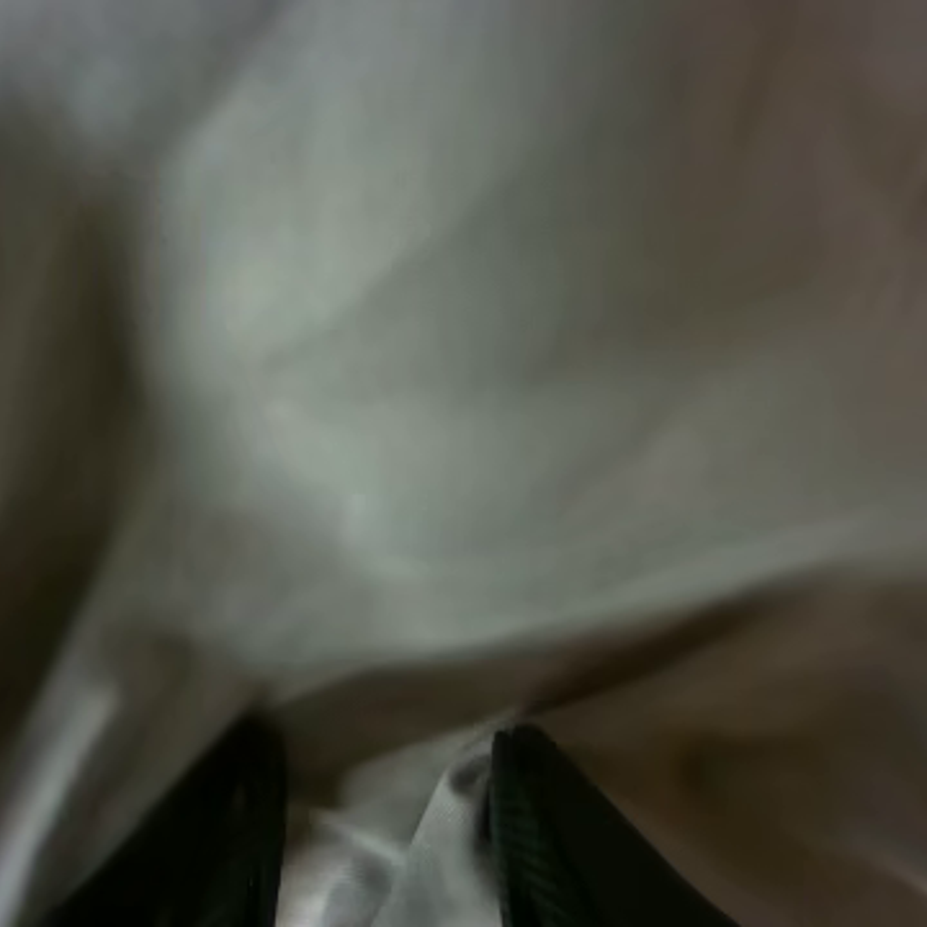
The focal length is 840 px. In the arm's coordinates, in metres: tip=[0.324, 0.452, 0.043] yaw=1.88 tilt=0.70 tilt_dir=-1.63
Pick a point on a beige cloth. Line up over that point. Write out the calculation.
Beige cloth: pixel (400, 372)
Where the gripper would land: (444, 723)
Error right in the picture ≈ -0.005 m
Error up in the picture ≈ 0.044 m
Picture right, in the arm's axes = (cos(yaw), sin(yaw)) = (cos(1.88), sin(1.88)) = (-0.304, 0.953)
Picture up, in the arm's axes = (-sin(yaw), cos(yaw)) = (-0.953, -0.304)
Move = error right × picture right + error up × picture up = -0.005 × (-0.304, 0.953) + 0.044 × (-0.953, -0.304) = (-0.040, -0.018) m
New position = tip + move = (0.324, 0.452) + (-0.040, -0.018) = (0.284, 0.434) m
Distance to move = √((-0.040)² + (-0.018)²) = 0.044 m
Already lined up (within 0.02 m)? 0.044 ≥ 0.02, so no
